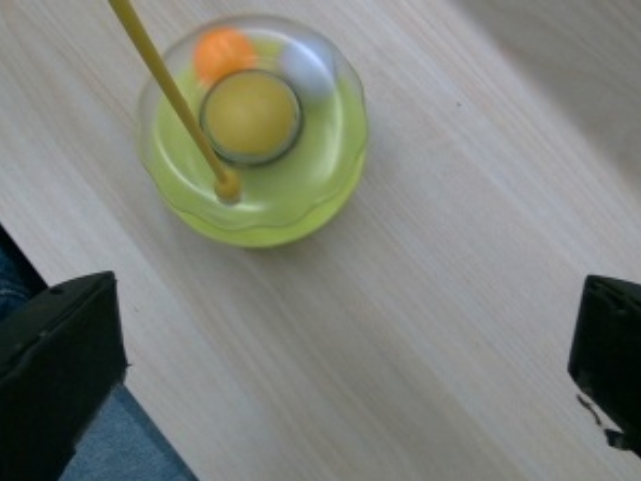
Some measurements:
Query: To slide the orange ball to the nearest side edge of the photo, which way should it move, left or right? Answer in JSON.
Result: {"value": "left"}
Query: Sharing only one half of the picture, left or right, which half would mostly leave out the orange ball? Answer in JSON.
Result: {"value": "right"}
